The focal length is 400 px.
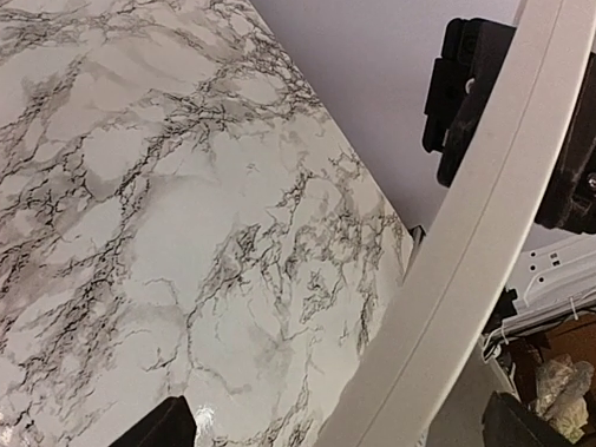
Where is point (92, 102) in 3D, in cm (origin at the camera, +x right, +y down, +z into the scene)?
(-16.9, -9.7, 28.6)

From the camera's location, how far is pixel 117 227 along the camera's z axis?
0.876ft

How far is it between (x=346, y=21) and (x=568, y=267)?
0.487 metres

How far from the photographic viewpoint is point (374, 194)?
0.614 meters

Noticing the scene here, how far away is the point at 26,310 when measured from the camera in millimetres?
195

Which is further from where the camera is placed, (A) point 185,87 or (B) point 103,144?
(A) point 185,87

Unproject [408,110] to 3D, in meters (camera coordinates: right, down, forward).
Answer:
(0.178, -0.184, 0.612)

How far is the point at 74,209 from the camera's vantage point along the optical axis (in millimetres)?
245

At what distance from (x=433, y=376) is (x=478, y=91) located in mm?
67

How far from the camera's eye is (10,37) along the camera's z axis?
0.780ft

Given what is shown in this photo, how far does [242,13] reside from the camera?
53.4 cm

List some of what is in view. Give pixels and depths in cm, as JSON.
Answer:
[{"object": "remote control", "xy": [504, 195], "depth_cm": 7.2}]

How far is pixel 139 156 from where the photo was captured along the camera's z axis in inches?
12.03

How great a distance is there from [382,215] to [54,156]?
471 millimetres

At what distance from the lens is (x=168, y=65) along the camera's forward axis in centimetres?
37.1

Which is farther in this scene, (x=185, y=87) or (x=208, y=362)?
(x=185, y=87)

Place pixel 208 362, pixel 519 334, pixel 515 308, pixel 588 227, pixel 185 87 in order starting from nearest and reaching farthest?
pixel 588 227
pixel 208 362
pixel 185 87
pixel 515 308
pixel 519 334
